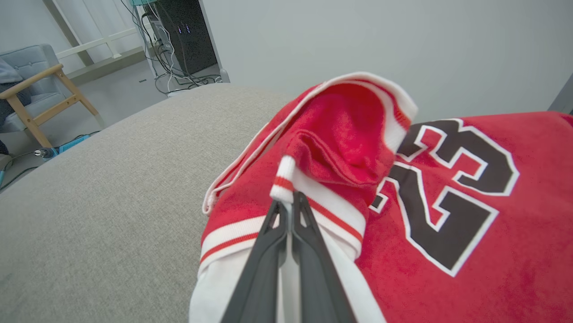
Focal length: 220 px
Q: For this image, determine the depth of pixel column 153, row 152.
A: I'd say 28.5 centimetres.
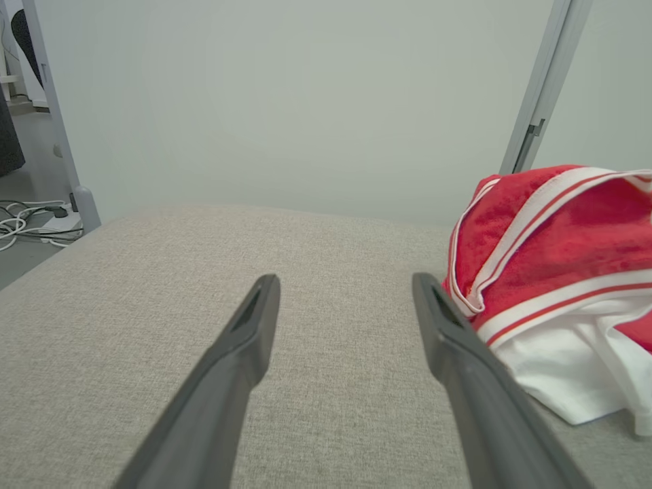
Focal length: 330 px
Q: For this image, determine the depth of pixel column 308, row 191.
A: I'd say 77.7 centimetres.
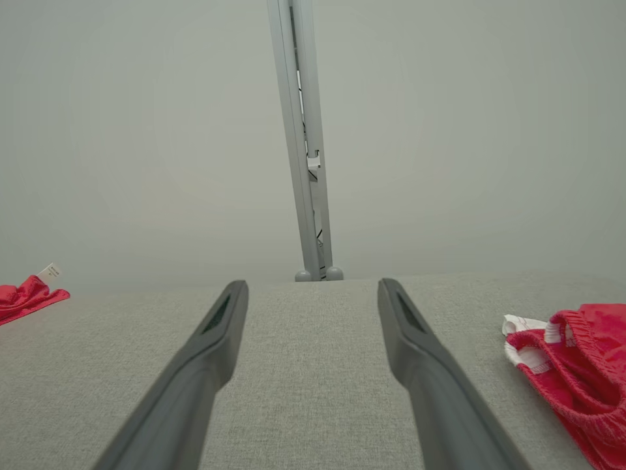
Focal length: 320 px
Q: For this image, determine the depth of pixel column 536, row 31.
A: I'd say 54.4 centimetres.
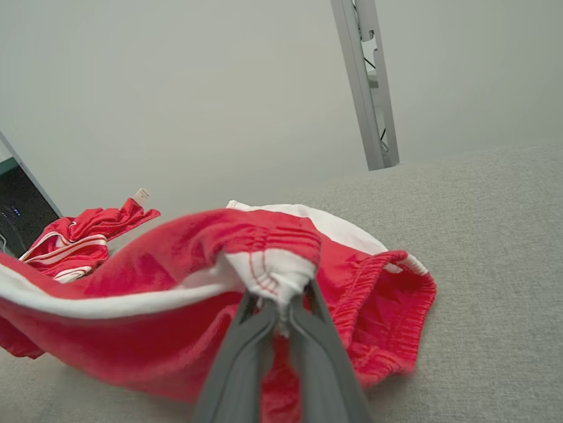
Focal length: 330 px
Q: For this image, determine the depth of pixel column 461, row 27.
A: I'd say 57.9 centimetres.
